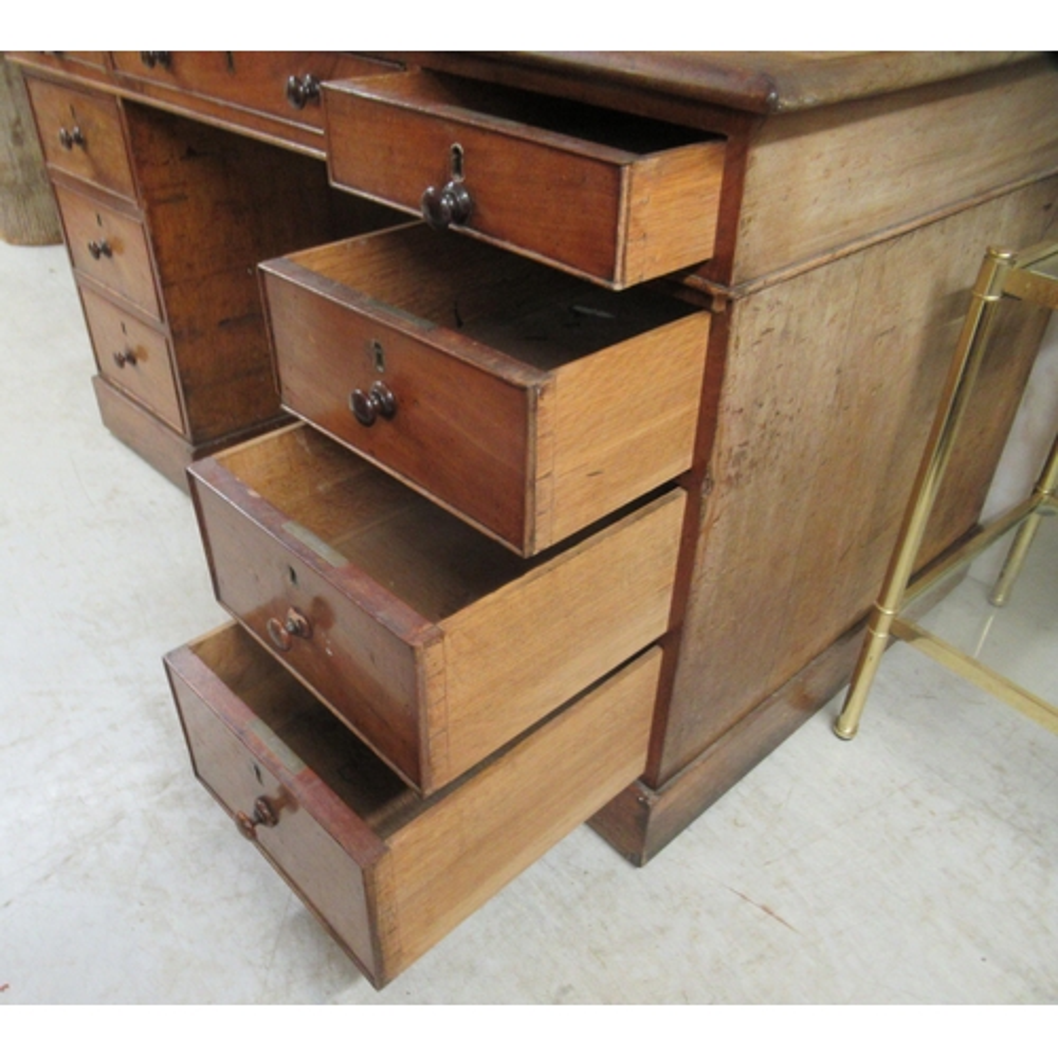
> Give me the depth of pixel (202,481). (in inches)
53.9 inches
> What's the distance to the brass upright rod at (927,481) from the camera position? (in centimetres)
157.1 centimetres
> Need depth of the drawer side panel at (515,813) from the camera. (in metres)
1.374 metres
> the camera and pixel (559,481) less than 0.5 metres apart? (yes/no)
No
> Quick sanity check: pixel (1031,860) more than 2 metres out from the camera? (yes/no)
No
